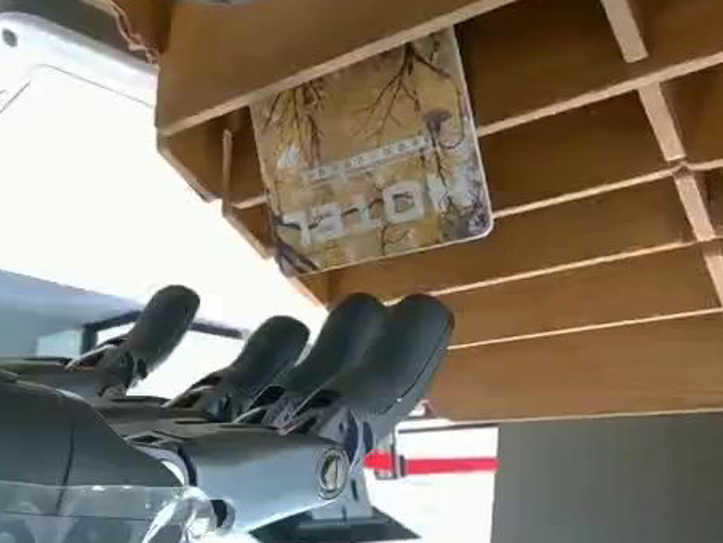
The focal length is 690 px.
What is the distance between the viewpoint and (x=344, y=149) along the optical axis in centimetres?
14.4

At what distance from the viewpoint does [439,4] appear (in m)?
0.11

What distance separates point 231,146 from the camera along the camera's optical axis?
16.3 centimetres

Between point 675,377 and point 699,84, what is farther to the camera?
point 675,377

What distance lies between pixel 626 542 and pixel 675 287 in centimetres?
13.8

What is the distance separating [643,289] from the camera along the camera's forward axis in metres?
0.18

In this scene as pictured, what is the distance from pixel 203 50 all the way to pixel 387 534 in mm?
1599

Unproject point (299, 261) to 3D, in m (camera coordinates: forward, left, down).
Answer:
(0.154, 0.014, -0.002)

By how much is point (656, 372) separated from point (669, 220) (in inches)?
2.42

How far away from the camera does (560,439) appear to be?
306 mm

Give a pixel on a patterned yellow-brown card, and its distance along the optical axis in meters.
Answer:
(376,156), 0.141 meters

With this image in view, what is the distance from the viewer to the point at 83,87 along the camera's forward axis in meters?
0.23

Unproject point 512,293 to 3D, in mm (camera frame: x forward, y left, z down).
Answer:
(202, -42, 6)

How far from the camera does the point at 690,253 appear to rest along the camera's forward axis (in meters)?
0.18

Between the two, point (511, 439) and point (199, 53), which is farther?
point (511, 439)

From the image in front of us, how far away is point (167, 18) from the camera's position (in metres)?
0.15

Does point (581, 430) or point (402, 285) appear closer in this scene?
point (402, 285)

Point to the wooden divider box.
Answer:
(600, 260)

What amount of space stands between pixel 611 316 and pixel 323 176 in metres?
0.09
